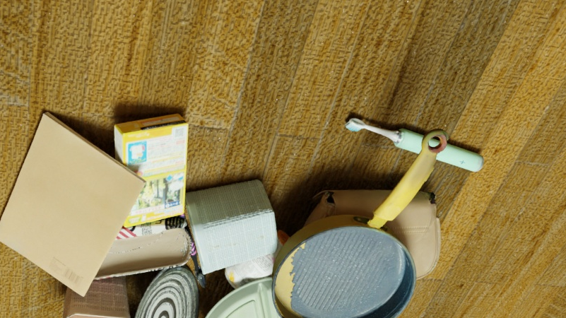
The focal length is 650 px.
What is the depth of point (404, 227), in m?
0.893
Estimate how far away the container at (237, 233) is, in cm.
89.2
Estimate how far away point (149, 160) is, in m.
0.807
